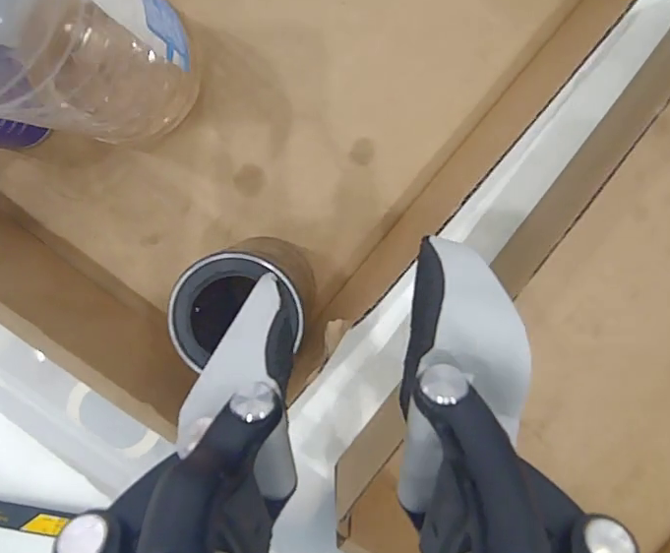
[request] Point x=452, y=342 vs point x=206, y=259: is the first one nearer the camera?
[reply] Yes
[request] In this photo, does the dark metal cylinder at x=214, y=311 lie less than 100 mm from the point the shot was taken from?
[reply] No
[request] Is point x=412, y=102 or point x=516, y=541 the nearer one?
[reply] Point x=516, y=541
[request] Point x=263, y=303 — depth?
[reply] 114 mm
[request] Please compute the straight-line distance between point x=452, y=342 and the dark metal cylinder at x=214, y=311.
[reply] 113 mm
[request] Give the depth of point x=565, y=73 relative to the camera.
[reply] 169 mm
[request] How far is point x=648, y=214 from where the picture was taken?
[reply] 237 mm
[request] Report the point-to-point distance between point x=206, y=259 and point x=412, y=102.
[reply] 128 mm
